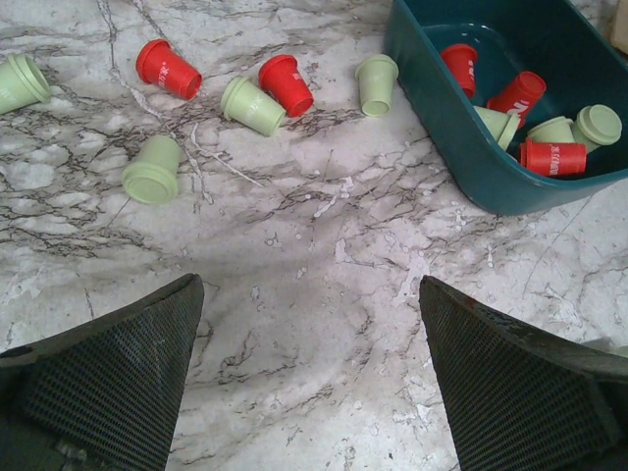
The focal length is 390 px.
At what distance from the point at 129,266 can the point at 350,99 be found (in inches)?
8.95

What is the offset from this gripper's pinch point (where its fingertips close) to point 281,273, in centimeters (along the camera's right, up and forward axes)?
(-1.6, -0.7, 11.2)

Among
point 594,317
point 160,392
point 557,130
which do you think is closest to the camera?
point 160,392

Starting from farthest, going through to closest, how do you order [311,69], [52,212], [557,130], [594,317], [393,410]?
[311,69], [557,130], [594,317], [52,212], [393,410]

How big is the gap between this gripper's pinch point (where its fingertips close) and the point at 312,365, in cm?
10.8

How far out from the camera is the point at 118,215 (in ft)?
0.86

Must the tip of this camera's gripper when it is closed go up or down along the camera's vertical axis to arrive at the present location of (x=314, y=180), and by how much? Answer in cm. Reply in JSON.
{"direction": "up", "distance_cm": 6.2}

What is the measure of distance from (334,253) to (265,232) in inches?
2.01

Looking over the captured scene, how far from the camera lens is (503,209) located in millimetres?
287

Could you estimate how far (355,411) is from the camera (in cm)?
23.0

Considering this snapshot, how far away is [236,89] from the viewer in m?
0.28

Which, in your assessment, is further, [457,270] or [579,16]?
[579,16]

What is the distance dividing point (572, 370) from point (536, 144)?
290 mm

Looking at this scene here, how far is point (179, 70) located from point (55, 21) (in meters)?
0.14

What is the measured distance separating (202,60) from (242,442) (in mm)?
303

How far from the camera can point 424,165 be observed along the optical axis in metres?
0.32

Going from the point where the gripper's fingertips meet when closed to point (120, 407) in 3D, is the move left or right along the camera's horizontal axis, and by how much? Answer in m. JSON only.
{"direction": "left", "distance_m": 0.040}

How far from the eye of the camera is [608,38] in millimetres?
439

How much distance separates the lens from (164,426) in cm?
11.5

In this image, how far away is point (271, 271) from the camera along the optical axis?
0.26m

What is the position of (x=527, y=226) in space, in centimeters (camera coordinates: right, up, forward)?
(17.2, 0.9, 30.7)

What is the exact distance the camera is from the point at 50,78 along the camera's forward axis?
0.31m

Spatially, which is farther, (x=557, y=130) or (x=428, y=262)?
(x=557, y=130)

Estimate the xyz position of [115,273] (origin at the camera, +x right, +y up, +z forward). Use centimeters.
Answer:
(-12.8, -2.3, 24.6)

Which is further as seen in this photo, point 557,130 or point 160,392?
point 557,130

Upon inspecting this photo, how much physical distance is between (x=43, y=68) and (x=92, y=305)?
0.21 m

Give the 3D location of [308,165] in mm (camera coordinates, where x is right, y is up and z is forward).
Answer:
(-4, 56, 303)
